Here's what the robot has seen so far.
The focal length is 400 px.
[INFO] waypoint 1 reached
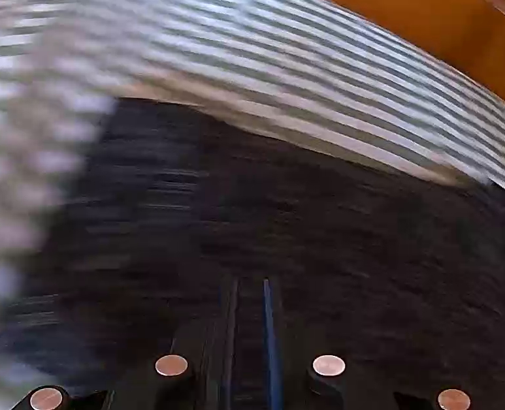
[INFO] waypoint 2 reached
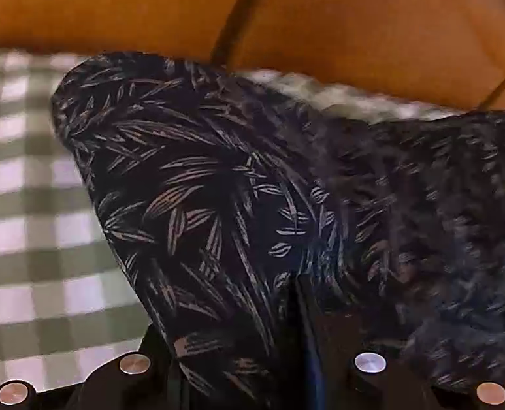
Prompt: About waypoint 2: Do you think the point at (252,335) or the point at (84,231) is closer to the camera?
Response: The point at (252,335).

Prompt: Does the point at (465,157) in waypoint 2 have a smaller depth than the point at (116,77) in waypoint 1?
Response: Yes.

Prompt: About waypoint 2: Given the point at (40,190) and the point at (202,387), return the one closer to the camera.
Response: The point at (202,387).

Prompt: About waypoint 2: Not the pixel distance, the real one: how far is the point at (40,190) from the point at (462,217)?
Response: ~0.190 meters.

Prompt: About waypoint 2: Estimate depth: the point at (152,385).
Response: ~0.074 meters.

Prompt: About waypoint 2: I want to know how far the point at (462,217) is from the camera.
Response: ~0.167 meters.

